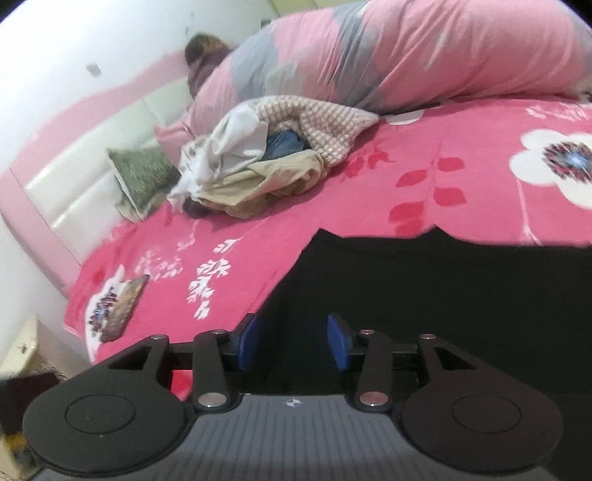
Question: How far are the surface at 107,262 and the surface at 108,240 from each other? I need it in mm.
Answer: 203 mm

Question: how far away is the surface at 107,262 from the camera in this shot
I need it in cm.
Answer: 66.6 cm

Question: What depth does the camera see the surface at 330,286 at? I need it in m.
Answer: 0.278 m

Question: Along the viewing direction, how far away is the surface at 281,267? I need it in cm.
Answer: 35.4 cm

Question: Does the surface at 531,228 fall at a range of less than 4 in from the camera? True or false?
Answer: false

